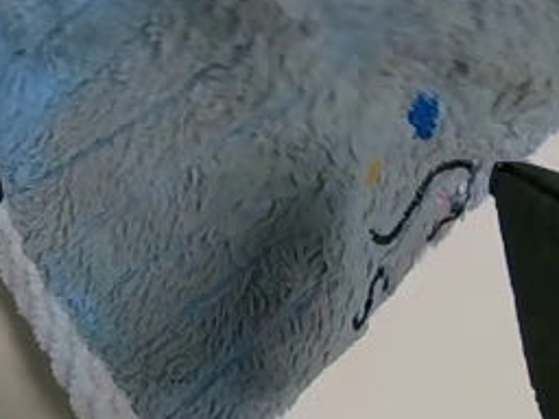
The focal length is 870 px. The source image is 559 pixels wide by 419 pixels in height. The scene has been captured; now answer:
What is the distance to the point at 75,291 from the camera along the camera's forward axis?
0.150 m

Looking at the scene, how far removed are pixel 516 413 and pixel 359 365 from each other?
37 mm

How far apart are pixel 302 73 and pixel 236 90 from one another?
1.2 cm

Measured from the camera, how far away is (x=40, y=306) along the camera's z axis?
149 millimetres

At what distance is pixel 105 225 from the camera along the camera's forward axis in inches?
5.98

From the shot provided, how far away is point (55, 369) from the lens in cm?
15.0

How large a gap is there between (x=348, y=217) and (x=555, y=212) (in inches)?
2.40

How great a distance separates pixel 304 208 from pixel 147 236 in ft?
0.098

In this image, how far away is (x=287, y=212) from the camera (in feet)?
0.529

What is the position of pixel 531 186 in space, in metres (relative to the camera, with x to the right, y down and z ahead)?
(0.032, -0.003, 0.113)

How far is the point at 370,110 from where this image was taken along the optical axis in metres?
0.163

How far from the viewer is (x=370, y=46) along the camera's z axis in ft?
0.526

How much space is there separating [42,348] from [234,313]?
35 mm

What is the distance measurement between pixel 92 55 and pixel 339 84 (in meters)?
0.045

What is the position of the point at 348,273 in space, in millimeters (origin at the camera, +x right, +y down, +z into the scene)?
(12, 12, 165)

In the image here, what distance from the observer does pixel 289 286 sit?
162mm

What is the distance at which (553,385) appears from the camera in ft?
0.351

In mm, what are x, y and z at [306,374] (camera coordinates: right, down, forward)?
(5, 30, 163)
